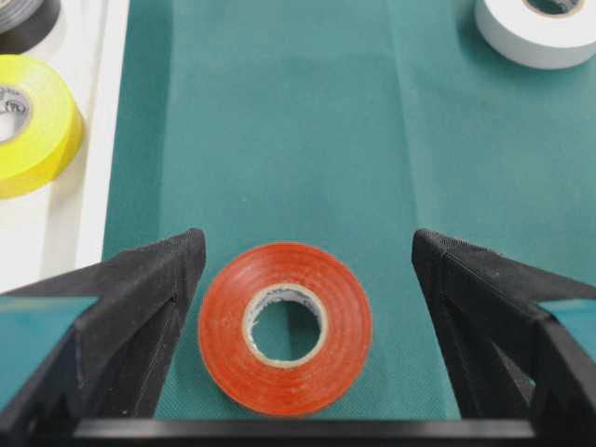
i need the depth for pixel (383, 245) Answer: Close to 11.1 inches.
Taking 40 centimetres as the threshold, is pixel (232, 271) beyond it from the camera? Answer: No.
